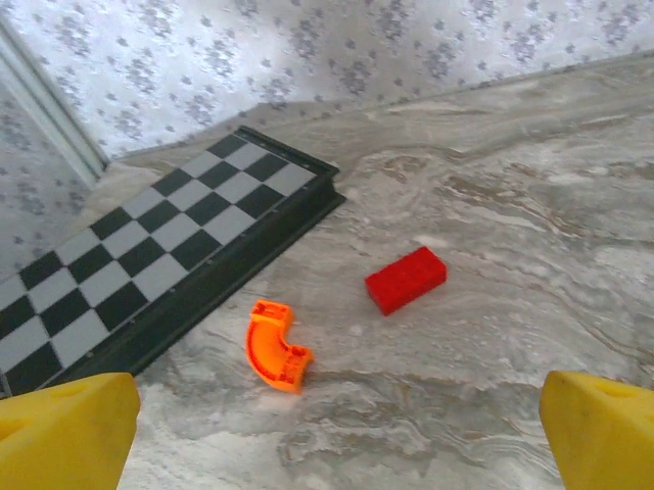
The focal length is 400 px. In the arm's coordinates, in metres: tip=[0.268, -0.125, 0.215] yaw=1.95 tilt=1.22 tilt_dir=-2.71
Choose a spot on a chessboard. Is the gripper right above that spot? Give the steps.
Chessboard: pixel (153, 245)
Going straight down, the gripper lands: below the image
Error right in the image ≈ -0.207 m
Error up in the image ≈ 0.232 m
Image right, in the arm's axes = (cos(yaw), sin(yaw)) = (cos(1.95), sin(1.95)) = (-0.370, 0.929)
Image up, in the arm's axes = (-sin(yaw), cos(yaw)) = (-0.929, -0.370)
Move = error right · image right + error up · image up = -0.207 · (-0.370, 0.929) + 0.232 · (-0.929, -0.370) = (-0.139, -0.278) m
Goal = tip + move = (0.268, -0.125) + (-0.139, -0.278) = (0.129, -0.403) m
Length of the move = √((-0.139)² + (-0.278)²) = 0.311 m
Lined up (within 0.02 m)? 0.311 ≥ 0.02, so no
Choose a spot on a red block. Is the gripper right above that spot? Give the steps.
Red block: pixel (407, 279)
Going straight down, the gripper lands: below the image
Error right in the image ≈ 0.030 m
Error up in the image ≈ 0.171 m
Image right, in the arm's axes = (cos(yaw), sin(yaw)) = (cos(1.95), sin(1.95)) = (-0.370, 0.929)
Image up, in the arm's axes = (-sin(yaw), cos(yaw)) = (-0.929, -0.370)
Move = error right · image right + error up · image up = 0.030 · (-0.370, 0.929) + 0.171 · (-0.929, -0.370) = (-0.170, -0.035) m
Goal = tip + move = (0.268, -0.125) + (-0.170, -0.035) = (0.098, -0.160) m
Length of the move = √((-0.170)² + (-0.035)²) = 0.174 m
Lined up (within 0.02 m)? 0.174 ≥ 0.02, so no
